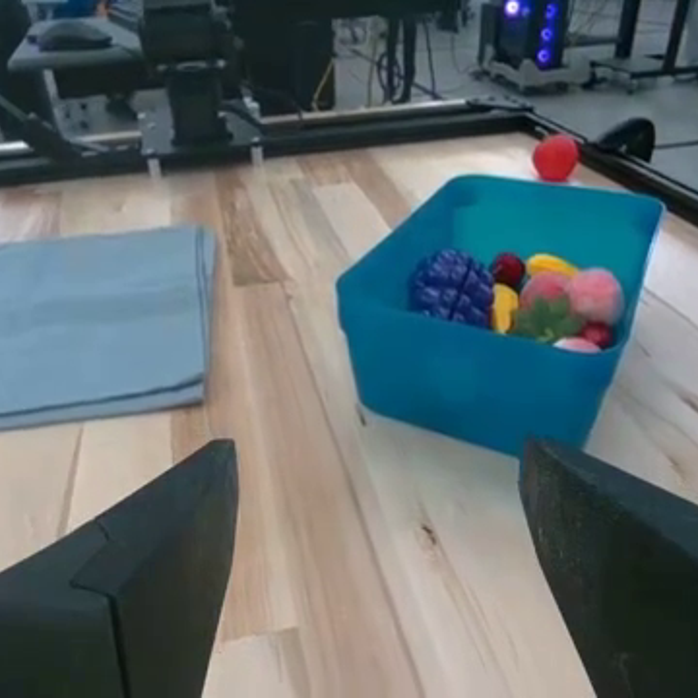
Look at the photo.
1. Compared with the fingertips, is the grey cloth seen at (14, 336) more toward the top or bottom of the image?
Top.
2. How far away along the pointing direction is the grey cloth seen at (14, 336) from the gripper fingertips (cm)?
27.0 cm.
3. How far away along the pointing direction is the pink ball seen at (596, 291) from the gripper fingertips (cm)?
22.5 cm.
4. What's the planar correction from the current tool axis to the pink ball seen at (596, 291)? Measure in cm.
13.5 cm to the right / 3.1 cm down.
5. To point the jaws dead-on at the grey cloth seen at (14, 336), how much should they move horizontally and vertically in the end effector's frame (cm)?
20.0 cm to the left / 7.2 cm down.
